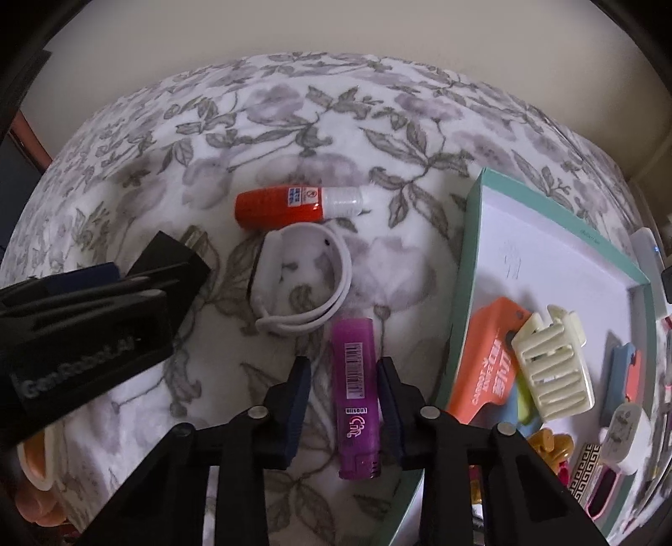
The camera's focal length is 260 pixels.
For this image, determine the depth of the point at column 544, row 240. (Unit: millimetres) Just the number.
146
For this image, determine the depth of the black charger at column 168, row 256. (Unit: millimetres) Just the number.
118
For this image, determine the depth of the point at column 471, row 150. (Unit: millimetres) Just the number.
177
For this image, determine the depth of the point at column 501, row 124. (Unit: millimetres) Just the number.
196
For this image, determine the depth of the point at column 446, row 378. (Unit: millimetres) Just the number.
102
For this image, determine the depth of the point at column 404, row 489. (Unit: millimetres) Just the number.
93
